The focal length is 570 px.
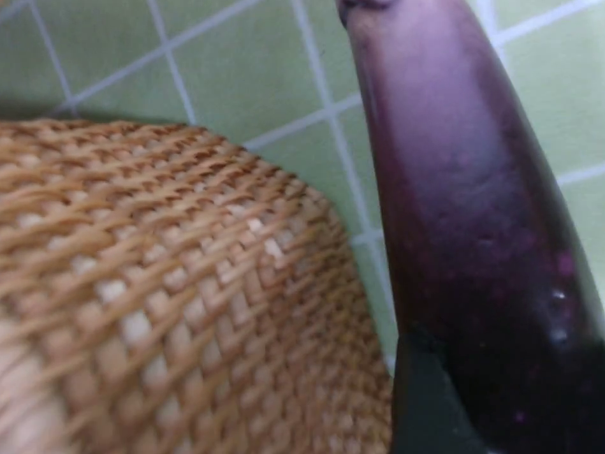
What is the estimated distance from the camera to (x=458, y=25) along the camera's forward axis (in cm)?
12.1

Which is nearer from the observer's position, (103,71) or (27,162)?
(27,162)

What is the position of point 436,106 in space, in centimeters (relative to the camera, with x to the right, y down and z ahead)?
(2.7, -2.4, 11.6)

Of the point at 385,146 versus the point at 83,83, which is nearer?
the point at 385,146

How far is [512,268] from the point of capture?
0.110m

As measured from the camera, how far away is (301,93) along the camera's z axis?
0.175m

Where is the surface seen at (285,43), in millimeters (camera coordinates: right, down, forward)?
(-5, -55, 175)

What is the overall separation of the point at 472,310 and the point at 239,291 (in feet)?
0.154

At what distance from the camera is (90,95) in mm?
210

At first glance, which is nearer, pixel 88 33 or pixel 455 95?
pixel 455 95

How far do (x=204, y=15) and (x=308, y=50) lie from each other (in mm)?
38

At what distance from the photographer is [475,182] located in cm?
11.3

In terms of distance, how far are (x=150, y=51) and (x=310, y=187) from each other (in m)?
0.075

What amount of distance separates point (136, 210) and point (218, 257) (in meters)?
0.019

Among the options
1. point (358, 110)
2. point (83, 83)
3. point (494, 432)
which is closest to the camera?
point (494, 432)

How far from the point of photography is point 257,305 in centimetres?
12.3

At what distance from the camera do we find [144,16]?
195 millimetres

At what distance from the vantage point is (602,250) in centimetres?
14.6

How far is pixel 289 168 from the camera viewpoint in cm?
18.0

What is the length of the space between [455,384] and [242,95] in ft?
0.386

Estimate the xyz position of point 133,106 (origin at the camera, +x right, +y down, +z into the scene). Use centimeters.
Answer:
(-5.9, -4.2, 20.3)

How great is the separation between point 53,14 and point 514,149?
0.175 m

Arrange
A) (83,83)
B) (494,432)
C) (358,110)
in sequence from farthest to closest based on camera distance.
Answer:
1. (83,83)
2. (358,110)
3. (494,432)
